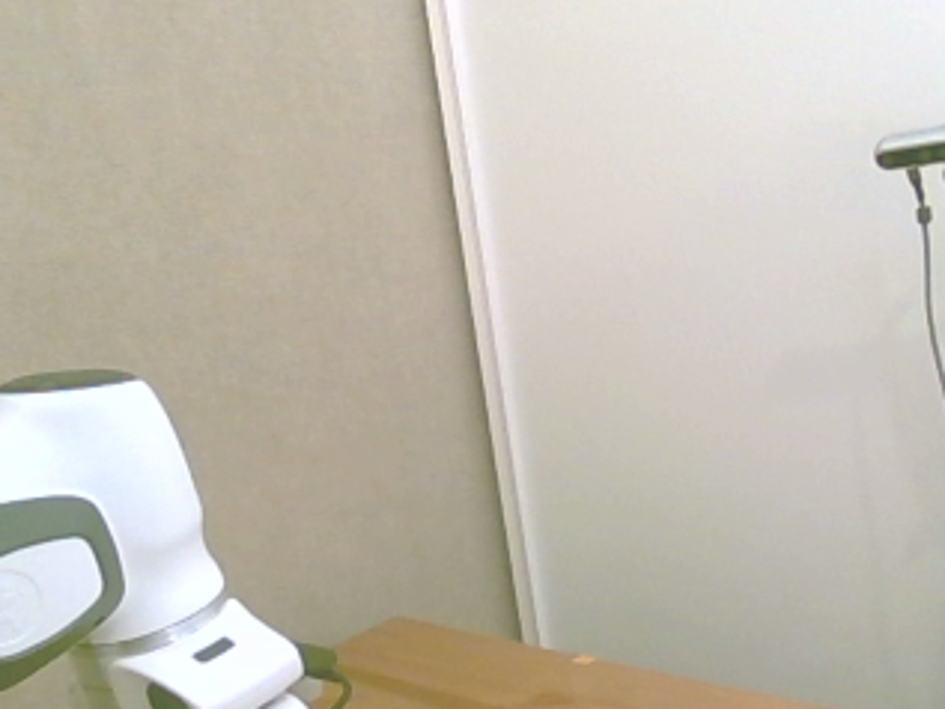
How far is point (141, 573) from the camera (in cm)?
59.1
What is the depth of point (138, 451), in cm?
58.3
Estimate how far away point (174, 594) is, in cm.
60.5
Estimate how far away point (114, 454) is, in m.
0.57
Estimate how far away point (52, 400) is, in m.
0.56
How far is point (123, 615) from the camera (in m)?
0.59
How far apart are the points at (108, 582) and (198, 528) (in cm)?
6.7
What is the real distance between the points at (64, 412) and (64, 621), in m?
0.10
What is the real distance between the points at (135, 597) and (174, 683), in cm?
4.8
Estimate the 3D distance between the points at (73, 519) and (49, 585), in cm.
3.2
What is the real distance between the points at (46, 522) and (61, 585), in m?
0.03
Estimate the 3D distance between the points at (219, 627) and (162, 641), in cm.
3.1
